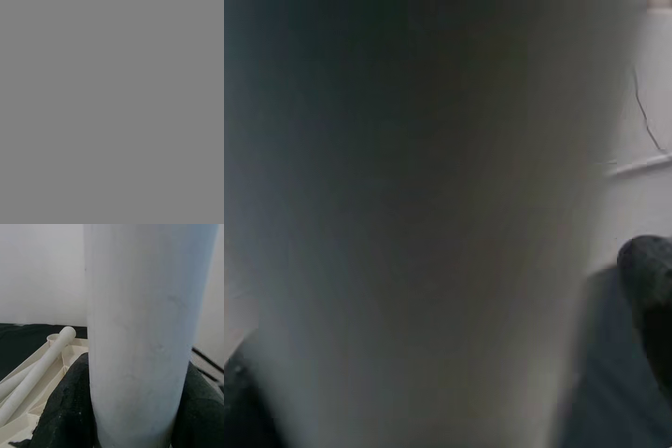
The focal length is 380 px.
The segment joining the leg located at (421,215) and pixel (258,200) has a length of 32 mm.
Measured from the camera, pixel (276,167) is 66 mm away.
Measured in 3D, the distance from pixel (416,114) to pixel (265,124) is 27 mm.
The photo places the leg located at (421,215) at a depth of 61 mm.
